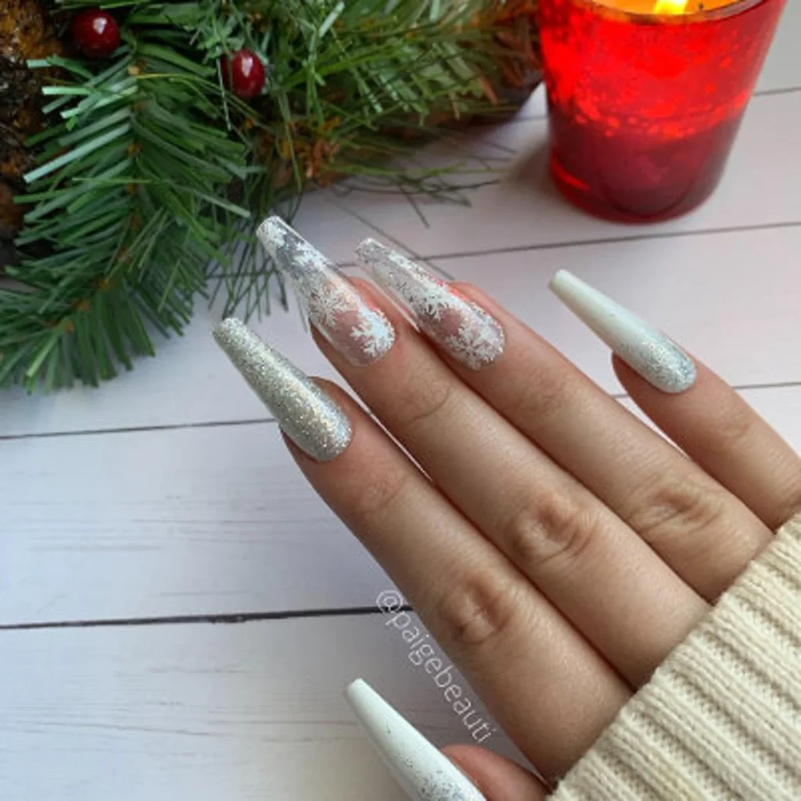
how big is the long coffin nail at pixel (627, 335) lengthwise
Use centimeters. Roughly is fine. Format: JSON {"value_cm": 3}
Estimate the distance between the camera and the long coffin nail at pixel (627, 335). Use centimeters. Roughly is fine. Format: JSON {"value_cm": 30}
